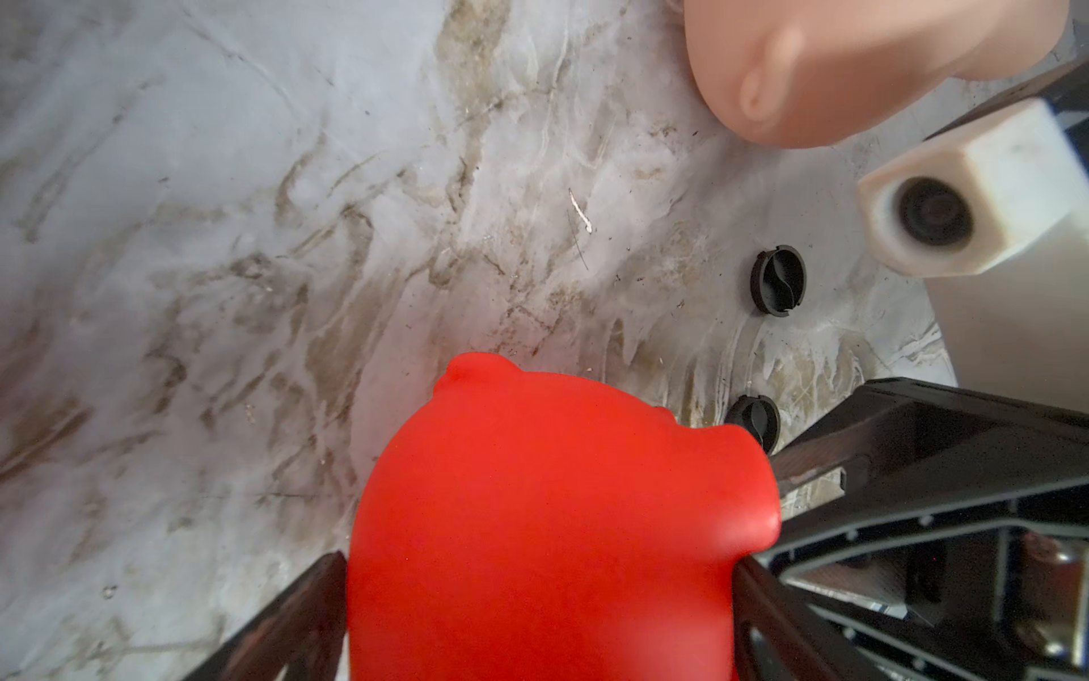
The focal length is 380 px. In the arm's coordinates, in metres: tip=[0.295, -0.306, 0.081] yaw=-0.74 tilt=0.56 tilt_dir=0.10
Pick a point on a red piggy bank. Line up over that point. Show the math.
Red piggy bank: pixel (557, 521)
Going straight down, the gripper lands at: (538, 570)
Error right in the picture ≈ -0.004 m
Error up in the picture ≈ 0.021 m
Picture right, in the arm's axes = (cos(yaw), sin(yaw)) = (cos(-0.74), sin(-0.74)) = (0.738, -0.674)
Picture up, in the arm's axes = (-sin(yaw), cos(yaw)) = (0.674, 0.738)
Move = error right · picture right + error up · picture up = -0.004 · (0.738, -0.674) + 0.021 · (0.674, 0.738) = (0.011, 0.018) m
New position = tip + move = (0.295, -0.306) + (0.011, 0.018) = (0.306, -0.288) m
Distance to move = √(0.011² + 0.018²) = 0.021 m
Already lined up (within 0.02 m)? 0.021 ≥ 0.02, so no
